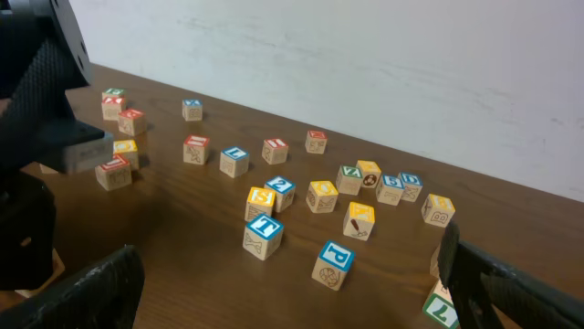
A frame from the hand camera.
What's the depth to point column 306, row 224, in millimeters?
approx. 366 millimeters

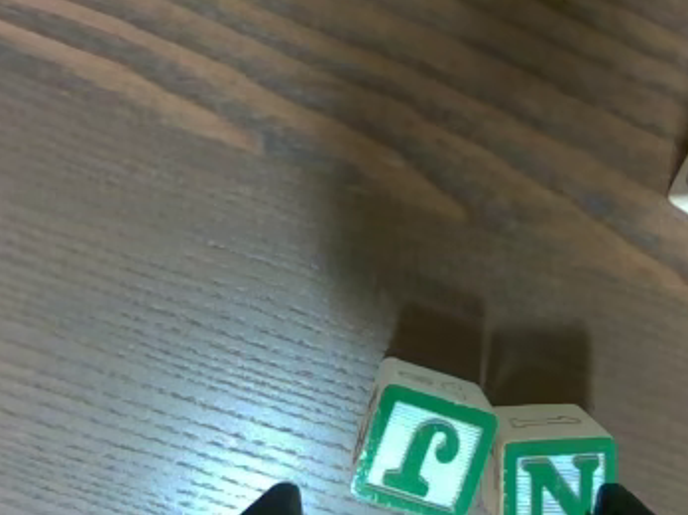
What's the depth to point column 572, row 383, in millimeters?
approx. 182 millimeters

